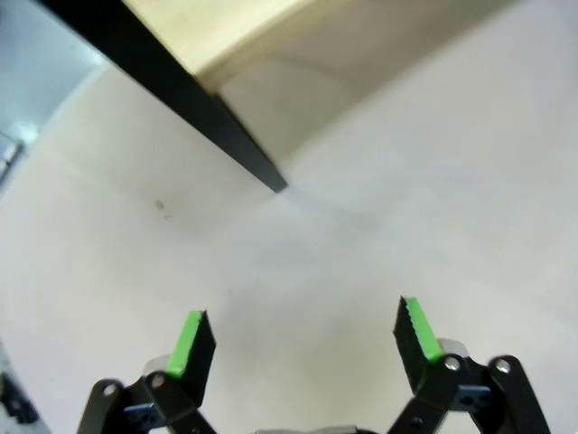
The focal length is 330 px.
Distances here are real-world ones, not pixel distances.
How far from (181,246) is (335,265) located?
0.402ft

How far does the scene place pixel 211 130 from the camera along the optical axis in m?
0.117

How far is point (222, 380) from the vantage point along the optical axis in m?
0.241

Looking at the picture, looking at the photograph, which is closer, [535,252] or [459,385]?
[459,385]

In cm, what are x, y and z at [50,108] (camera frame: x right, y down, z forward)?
(-27.6, -13.0, 28.8)

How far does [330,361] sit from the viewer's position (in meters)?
0.232

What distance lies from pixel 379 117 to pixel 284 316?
0.170m

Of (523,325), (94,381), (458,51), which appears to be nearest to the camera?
(523,325)

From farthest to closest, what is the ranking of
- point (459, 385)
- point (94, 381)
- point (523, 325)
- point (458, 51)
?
1. point (94, 381)
2. point (458, 51)
3. point (523, 325)
4. point (459, 385)

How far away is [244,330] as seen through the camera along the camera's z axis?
0.242m

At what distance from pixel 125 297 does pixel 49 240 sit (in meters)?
0.117

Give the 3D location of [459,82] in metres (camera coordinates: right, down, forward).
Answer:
(0.143, -0.117, 0.233)

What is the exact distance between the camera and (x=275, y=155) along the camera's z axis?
24.8cm

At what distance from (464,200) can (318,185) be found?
115 mm

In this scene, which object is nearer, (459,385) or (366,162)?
(459,385)

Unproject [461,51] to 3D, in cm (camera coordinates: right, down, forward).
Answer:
(15.3, -15.2, 23.5)

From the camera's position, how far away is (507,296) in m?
0.216

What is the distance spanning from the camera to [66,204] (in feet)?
0.896

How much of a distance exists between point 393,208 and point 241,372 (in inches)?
6.84

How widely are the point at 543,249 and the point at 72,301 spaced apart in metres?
0.431

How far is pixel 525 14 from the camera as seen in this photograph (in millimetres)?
227

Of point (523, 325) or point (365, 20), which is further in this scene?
point (365, 20)

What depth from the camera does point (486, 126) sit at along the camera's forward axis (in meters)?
0.228
